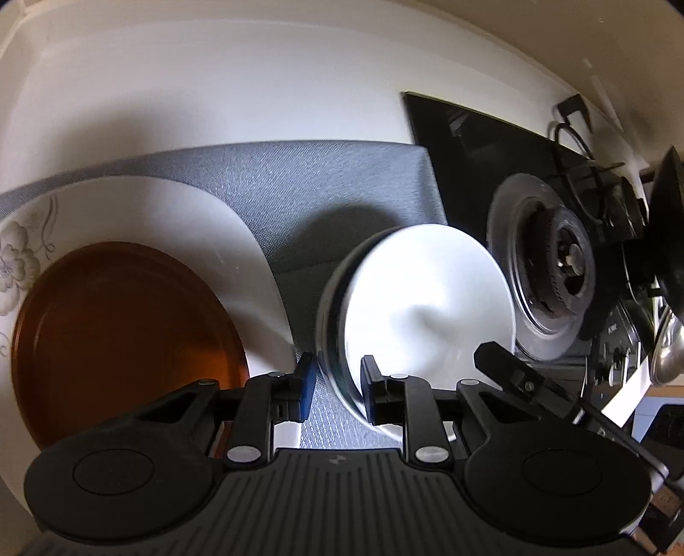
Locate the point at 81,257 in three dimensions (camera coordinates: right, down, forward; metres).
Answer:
(-0.136, -0.016, 0.129)

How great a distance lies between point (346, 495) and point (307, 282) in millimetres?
150

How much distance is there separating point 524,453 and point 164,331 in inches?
6.40

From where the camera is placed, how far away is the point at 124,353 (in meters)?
0.14

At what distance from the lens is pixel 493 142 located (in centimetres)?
28.1

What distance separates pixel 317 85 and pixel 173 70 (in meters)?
0.11

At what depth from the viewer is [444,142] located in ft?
0.83

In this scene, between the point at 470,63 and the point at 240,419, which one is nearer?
the point at 240,419

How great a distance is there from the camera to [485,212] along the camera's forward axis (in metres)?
0.26

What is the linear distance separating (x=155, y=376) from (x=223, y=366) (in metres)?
0.04

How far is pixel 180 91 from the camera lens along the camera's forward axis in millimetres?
175

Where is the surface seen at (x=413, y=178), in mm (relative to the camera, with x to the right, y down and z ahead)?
(57, -82, 229)

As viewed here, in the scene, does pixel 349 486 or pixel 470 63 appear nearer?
pixel 349 486

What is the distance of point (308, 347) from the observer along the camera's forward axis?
188 millimetres

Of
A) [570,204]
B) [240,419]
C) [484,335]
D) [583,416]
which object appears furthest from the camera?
[570,204]

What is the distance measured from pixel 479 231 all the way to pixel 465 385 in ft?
0.65

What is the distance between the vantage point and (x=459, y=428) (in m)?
0.09

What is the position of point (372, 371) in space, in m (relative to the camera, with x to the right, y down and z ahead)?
(0.013, 0.032, 0.120)

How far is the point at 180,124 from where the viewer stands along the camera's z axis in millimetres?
174

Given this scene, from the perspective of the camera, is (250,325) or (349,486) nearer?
(349,486)

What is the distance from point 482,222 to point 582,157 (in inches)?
12.88

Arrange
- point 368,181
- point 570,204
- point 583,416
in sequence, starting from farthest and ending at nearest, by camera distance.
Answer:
point 570,204, point 368,181, point 583,416

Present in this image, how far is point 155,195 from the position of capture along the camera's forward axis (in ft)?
0.46
